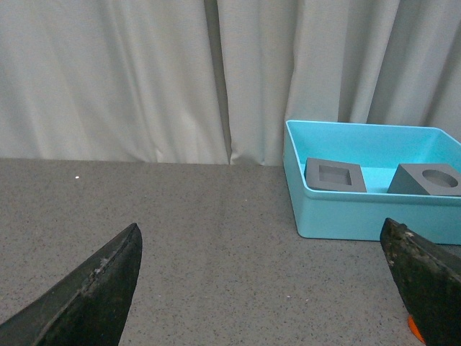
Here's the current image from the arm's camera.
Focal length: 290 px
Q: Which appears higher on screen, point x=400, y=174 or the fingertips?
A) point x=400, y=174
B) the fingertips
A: A
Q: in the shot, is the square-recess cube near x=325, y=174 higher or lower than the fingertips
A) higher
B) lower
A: A
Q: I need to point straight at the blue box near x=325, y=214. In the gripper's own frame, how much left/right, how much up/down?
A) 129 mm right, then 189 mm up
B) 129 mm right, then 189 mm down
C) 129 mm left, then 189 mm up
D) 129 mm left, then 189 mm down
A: B
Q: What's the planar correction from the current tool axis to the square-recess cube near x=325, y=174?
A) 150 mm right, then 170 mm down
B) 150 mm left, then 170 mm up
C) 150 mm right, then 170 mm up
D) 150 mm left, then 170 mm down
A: A
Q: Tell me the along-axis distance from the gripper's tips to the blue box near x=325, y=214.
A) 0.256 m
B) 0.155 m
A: A
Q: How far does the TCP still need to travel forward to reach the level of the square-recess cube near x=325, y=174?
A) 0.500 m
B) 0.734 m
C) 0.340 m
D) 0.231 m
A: C
